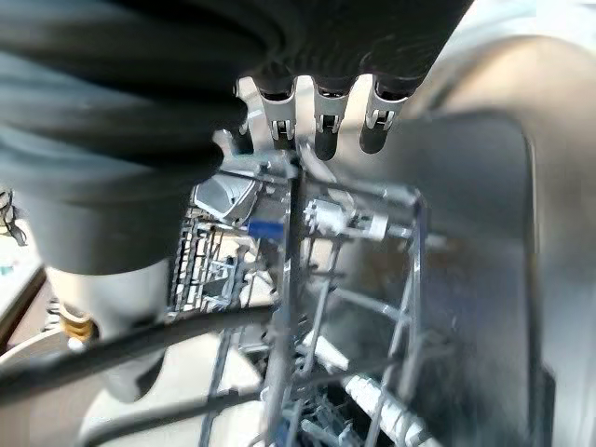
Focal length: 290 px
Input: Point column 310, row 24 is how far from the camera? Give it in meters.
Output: That's 0.062 meters.
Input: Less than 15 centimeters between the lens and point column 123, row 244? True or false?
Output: true
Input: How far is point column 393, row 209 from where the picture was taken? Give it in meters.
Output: Roughly 0.198 meters from the viewpoint.
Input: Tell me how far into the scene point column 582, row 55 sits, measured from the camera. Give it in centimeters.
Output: Its depth is about 17.9 centimeters.
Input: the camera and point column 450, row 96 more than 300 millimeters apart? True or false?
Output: false
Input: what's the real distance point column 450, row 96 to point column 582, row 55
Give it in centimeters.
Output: roughly 8.0 centimeters
